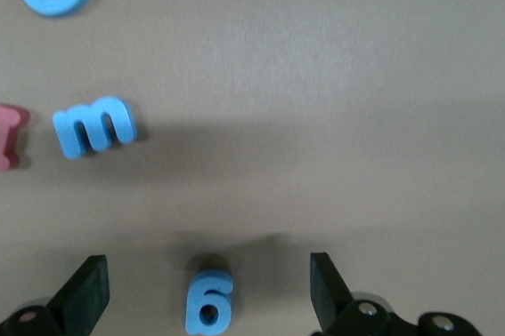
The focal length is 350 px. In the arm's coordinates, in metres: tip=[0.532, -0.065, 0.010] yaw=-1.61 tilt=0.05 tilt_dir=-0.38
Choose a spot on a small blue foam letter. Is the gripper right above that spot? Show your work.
Small blue foam letter: pixel (209, 310)
Spot straight below the gripper: (211, 247)
Error right in the picture ~ -0.001 m
Error up in the picture ~ -0.034 m
Picture right, in the arm's axes = (cos(yaw), sin(yaw)) = (cos(-1.61), sin(-1.61)) = (-0.039, -0.999)
Picture up, in the arm's axes = (-sin(yaw), cos(yaw)) = (0.999, -0.039)
Move = error right * picture right + error up * picture up = -0.001 * (-0.039, -0.999) + (-0.034) * (0.999, -0.039) = (-0.034, 0.002) m
New position = tip + move = (0.532, -0.065) + (-0.034, 0.002) = (0.498, -0.063) m
Distance to move = sqrt((-0.034)**2 + 0.002**2) = 0.034 m
Lined up (within 0.02 m)? 0.034 >= 0.02, so no
